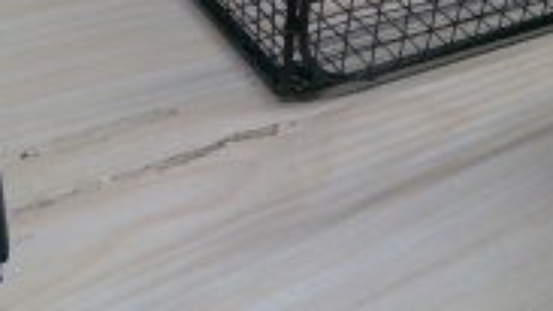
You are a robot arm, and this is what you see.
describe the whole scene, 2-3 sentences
The view looks down at a light, wood-grain surface that fills most of the frame. The corner of a black wire mesh container comes in at the top, and thin dark marks run along the grain on the left. A small part of something dark shows at the left edge.
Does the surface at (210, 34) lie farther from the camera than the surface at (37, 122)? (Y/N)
Y
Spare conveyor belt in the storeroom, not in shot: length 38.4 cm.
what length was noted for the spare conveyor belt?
38.4 cm
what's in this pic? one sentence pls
A corner of a black wire mesh basket or tray sits on a pale wood-grain surface with some dark, crack-like marks on it.
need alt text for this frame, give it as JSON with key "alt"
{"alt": "Corner of a black wire mesh container on a light wood-grain surface with dark streaky marks"}
